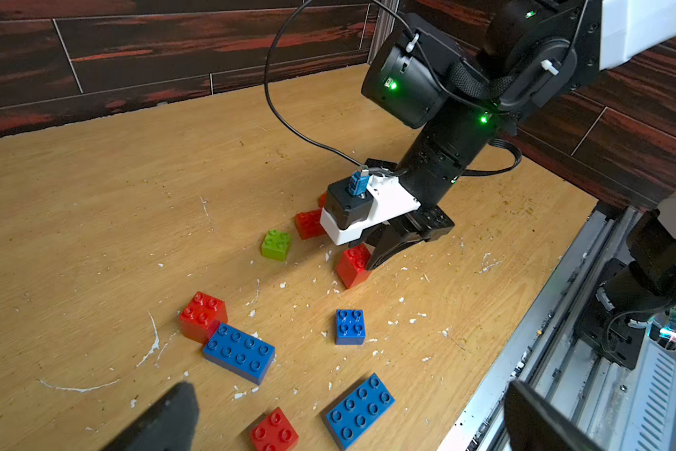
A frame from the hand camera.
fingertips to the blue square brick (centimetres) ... 26.4
